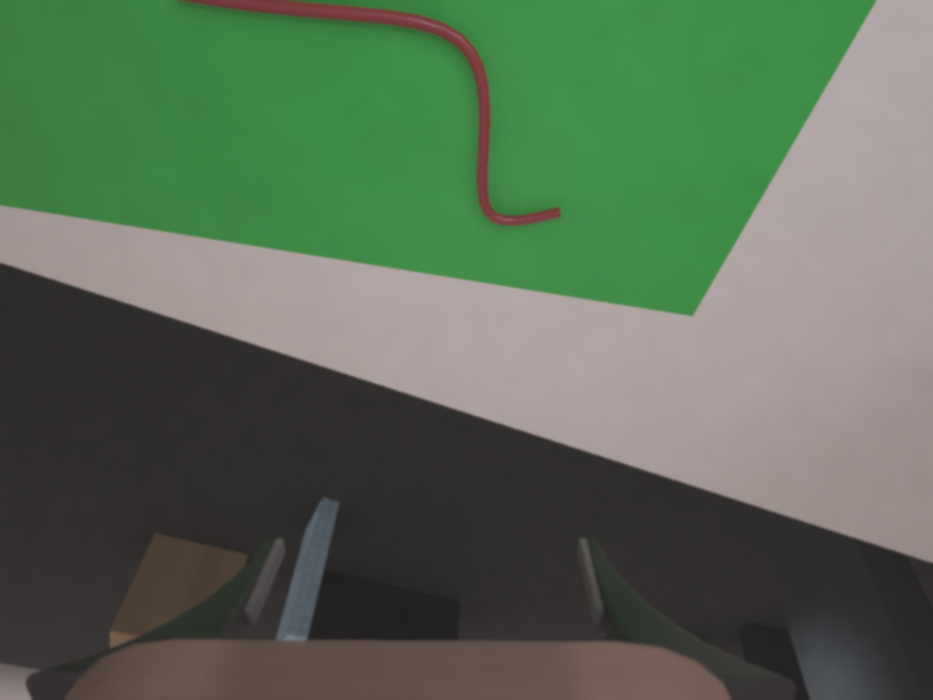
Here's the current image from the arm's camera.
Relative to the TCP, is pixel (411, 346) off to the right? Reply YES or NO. NO
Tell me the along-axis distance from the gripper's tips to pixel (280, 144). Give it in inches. around 10.7 in
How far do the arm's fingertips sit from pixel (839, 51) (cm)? around 32.3 cm
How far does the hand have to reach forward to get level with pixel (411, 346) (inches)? around 13.0 in
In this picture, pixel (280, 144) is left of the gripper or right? left
